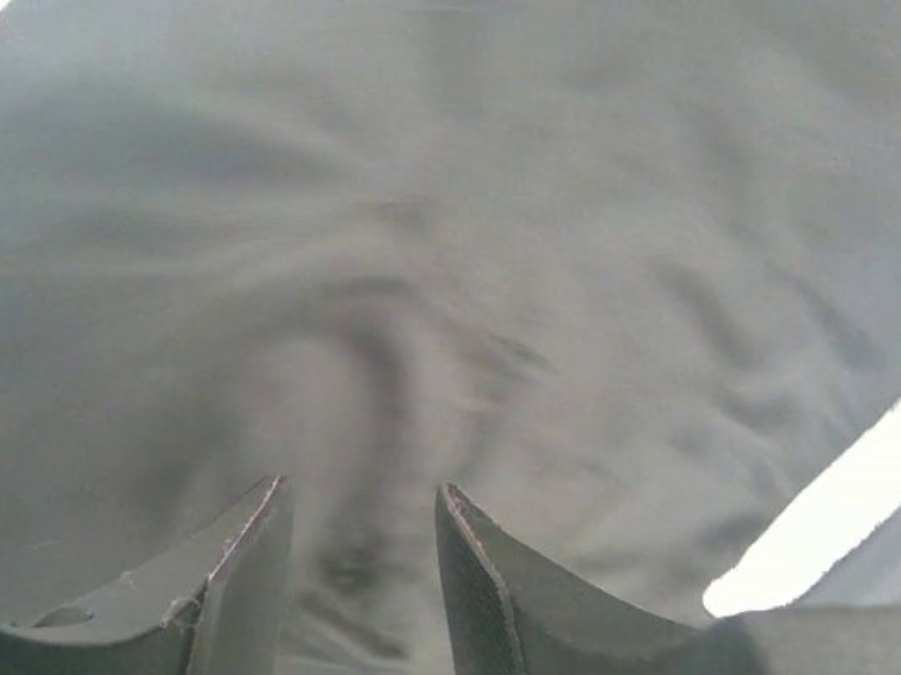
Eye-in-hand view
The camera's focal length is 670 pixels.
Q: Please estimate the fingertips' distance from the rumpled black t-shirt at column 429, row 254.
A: approximately 8.9 cm
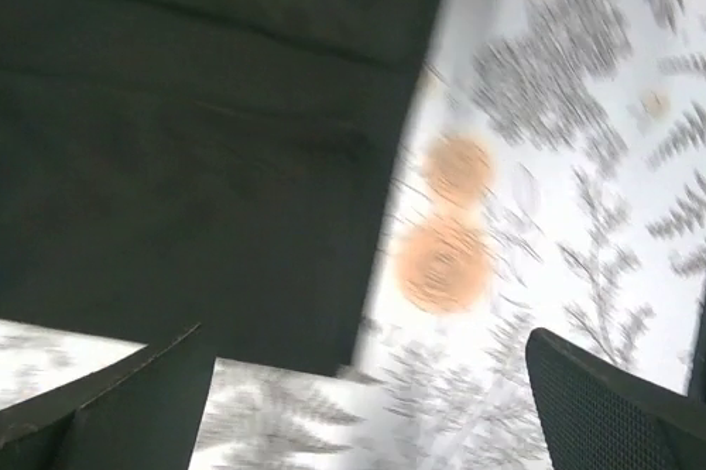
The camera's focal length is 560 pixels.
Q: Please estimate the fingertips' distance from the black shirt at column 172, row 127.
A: approximately 14.1 cm
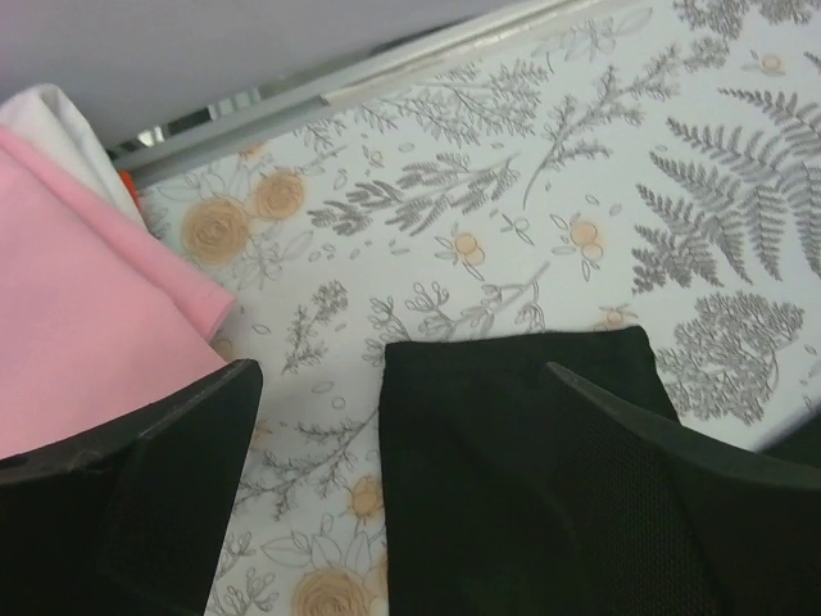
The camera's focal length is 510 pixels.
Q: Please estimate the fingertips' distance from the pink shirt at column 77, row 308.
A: approximately 13.7 cm
